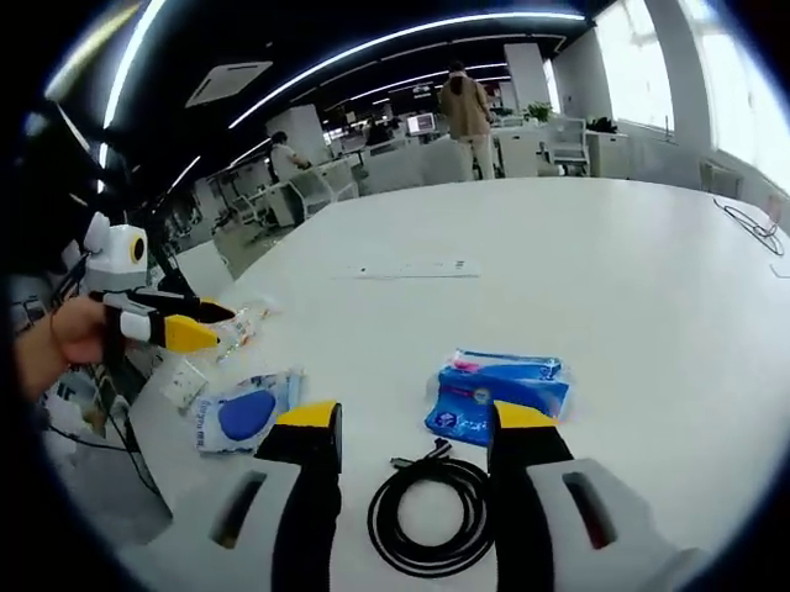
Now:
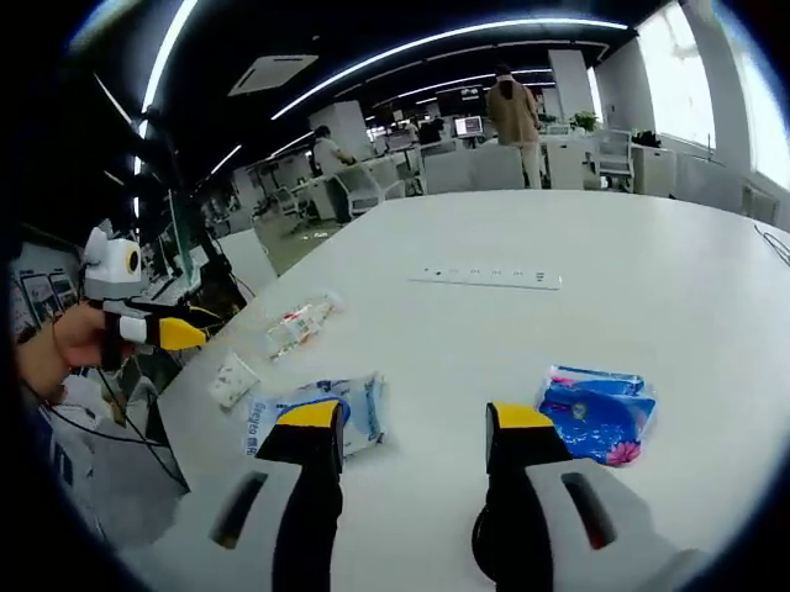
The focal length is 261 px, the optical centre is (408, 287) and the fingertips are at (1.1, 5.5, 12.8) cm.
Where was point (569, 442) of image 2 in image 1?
[474, 428]
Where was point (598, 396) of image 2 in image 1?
[501, 381]
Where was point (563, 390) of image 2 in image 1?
[459, 375]
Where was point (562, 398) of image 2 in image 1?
[461, 384]
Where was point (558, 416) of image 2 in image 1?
[461, 402]
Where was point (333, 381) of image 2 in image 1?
[263, 376]
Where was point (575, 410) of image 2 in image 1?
[478, 395]
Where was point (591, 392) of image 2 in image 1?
[493, 377]
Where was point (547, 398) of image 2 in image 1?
[444, 384]
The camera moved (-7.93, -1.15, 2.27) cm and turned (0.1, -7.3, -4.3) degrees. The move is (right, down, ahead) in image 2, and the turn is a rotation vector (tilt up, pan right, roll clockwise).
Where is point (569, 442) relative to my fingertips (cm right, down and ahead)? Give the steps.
Same point in image 1: (474, 428)
Lens distortion: too large to triangulate
Depth ≈ 18.7 cm
Right of the camera ≈ 15.9 cm
Down from the camera ≈ 15.3 cm
Offset = (right, down, depth) - fingertips = (15.9, 15.3, 18.7) - (1.1, 5.5, 12.8) = (14.8, 9.8, 5.9) cm
Is that point where the fingertips would close? no
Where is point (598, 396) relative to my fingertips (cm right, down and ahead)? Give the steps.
Same point in image 1: (501, 381)
Lens distortion: too large to triangulate
Depth ≈ 19.4 cm
Right of the camera ≈ 19.0 cm
Down from the camera ≈ 11.0 cm
Offset = (right, down, depth) - fingertips = (19.0, 11.0, 19.4) - (1.1, 5.5, 12.8) = (17.9, 5.5, 6.6) cm
Is that point where the fingertips would close? no
